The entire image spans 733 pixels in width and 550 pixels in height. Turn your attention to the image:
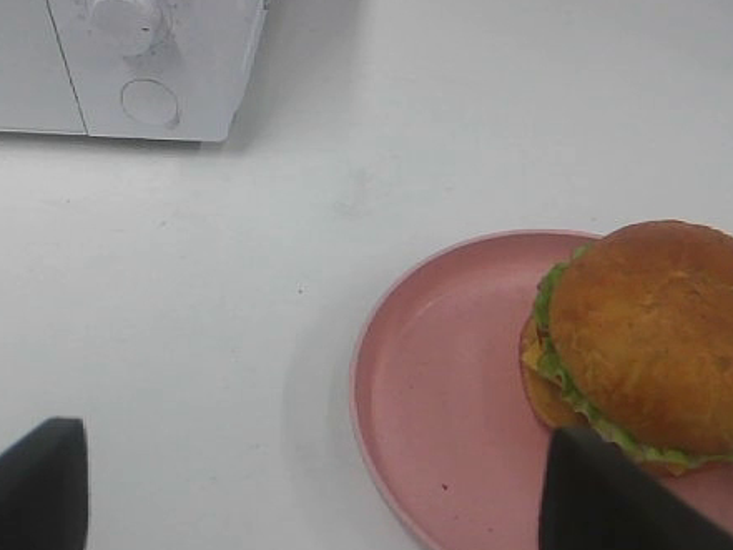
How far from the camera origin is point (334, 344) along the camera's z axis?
437 mm

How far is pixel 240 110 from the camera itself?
0.572 metres

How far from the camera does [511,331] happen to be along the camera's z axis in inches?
17.03

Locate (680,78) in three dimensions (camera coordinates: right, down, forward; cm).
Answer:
(21.8, -13.7, 59.2)

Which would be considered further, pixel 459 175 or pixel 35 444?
pixel 459 175

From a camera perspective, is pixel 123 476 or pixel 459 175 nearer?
pixel 123 476

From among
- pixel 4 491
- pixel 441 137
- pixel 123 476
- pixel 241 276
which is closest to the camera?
pixel 4 491

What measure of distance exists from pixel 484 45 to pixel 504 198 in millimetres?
165

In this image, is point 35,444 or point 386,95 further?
point 386,95

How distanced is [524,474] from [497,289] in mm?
105

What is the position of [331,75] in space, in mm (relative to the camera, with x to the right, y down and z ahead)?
(-25, -144, 597)

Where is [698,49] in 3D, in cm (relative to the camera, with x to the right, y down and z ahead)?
(23.9, -16.4, 61.7)

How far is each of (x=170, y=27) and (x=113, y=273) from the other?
5.67 inches

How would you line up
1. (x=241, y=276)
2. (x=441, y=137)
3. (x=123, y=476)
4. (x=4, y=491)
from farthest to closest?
(x=441, y=137)
(x=241, y=276)
(x=123, y=476)
(x=4, y=491)

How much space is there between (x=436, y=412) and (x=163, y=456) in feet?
0.432

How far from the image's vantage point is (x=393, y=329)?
1.388 ft

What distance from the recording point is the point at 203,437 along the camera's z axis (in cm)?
39.9

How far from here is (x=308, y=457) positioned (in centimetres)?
39.3

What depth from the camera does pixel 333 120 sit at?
563 mm

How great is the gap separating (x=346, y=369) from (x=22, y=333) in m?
0.177

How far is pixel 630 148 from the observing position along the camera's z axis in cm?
54.2

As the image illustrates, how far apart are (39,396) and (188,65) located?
208 mm

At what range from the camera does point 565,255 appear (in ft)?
1.459
